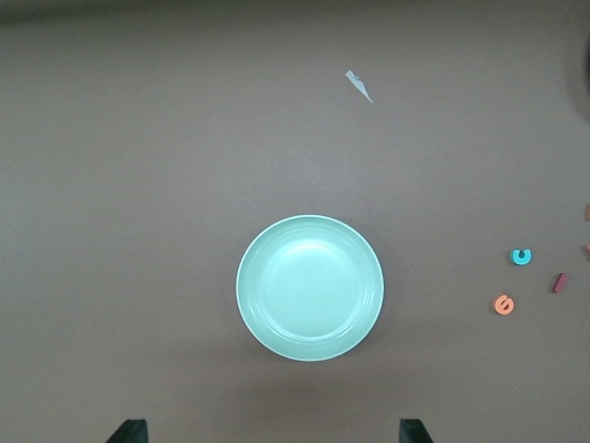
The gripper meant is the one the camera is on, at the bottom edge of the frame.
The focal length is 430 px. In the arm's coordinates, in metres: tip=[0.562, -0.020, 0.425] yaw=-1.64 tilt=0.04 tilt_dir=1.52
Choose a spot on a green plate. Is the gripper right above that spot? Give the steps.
Green plate: pixel (309, 288)
Going straight down, the gripper lands at: (307, 285)
Gap right in the picture ≈ 0.003 m
Gap up in the picture ≈ -0.005 m
Picture right, in the arm's axes = (cos(yaw), sin(yaw)) = (cos(-1.64), sin(-1.64)) = (-0.069, -0.998)
Picture up, in the arm's axes = (-sin(yaw), cos(yaw)) = (0.998, -0.069)
Move = gap right × picture right + gap up × picture up = 0.003 × (-0.069, -0.998) + (-0.005) × (0.998, -0.069) = (-0.005, -0.003) m
Target = tip + move = (0.562, -0.020) + (-0.005, -0.003) = (0.557, -0.023) m
Length of the move = √((-0.005)² + (-0.003)²) = 0.006 m
Lined up (within 0.02 m)? 0.006 < 0.02, so yes
